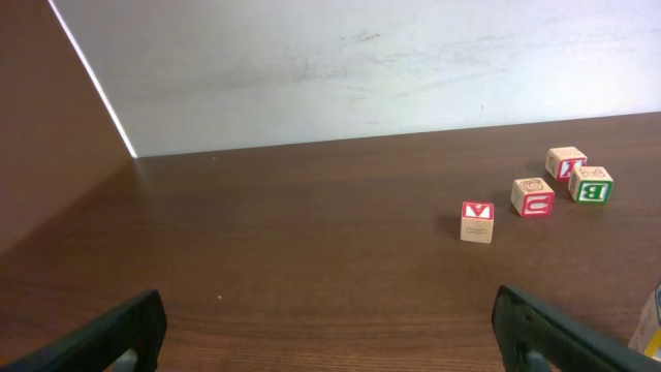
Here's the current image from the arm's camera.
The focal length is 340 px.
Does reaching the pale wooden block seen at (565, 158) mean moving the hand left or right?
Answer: Right
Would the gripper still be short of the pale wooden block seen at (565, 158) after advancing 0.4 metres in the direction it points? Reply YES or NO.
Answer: NO
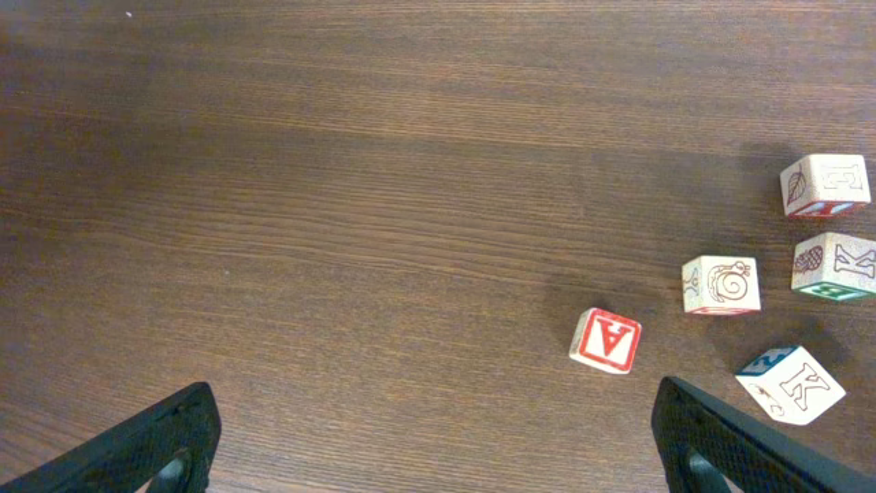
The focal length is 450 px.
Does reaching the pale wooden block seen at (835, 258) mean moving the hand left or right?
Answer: Right
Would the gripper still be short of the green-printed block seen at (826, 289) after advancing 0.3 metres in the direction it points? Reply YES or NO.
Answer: NO
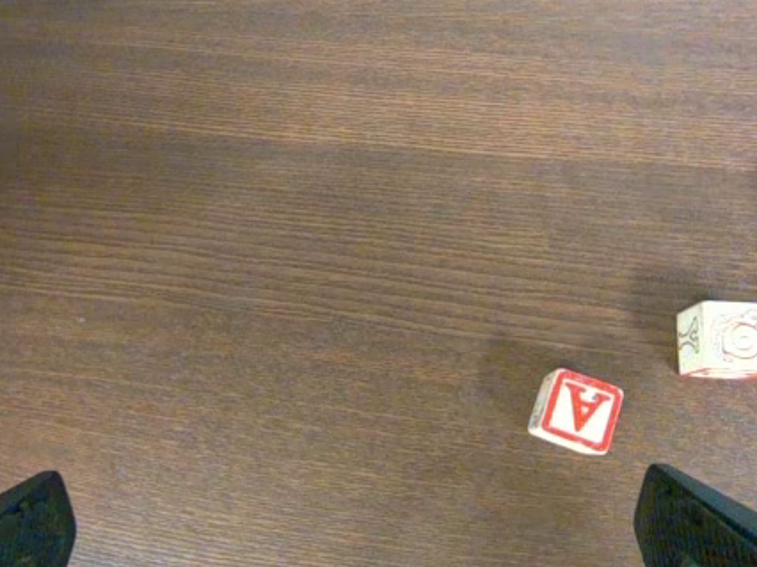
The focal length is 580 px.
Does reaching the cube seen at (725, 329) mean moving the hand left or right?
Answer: Right
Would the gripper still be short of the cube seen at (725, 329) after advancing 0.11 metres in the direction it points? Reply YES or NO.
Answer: YES
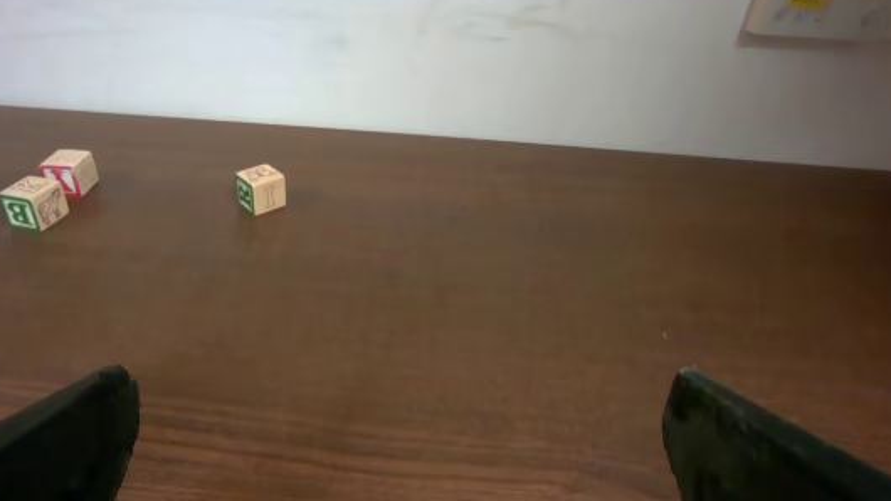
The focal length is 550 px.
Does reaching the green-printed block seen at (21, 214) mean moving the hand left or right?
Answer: Left
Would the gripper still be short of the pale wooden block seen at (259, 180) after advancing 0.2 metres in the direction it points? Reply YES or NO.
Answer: YES
